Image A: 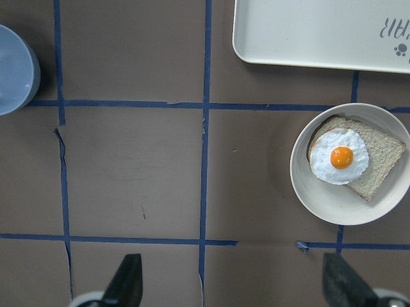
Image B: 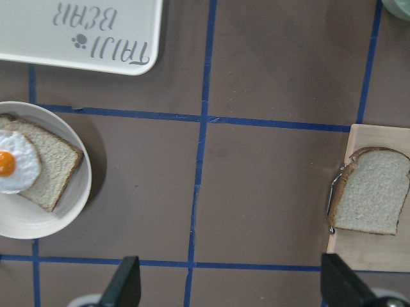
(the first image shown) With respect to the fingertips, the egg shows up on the right side of the frame.
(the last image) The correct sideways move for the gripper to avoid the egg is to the right.
